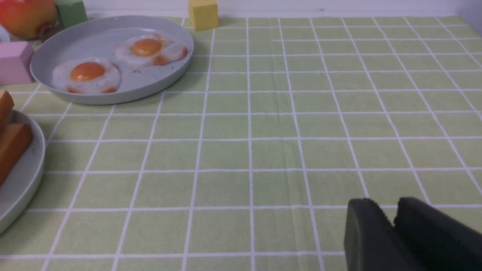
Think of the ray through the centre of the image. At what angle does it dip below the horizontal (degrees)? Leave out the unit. 43
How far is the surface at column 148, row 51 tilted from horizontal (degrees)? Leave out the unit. 7
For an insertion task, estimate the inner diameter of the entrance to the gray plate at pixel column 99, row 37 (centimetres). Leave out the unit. 17.8
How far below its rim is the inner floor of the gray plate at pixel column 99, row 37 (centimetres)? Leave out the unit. 1.7
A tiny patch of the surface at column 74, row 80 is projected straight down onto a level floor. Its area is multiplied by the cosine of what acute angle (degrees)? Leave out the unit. 4
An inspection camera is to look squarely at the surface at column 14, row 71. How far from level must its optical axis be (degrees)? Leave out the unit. 0
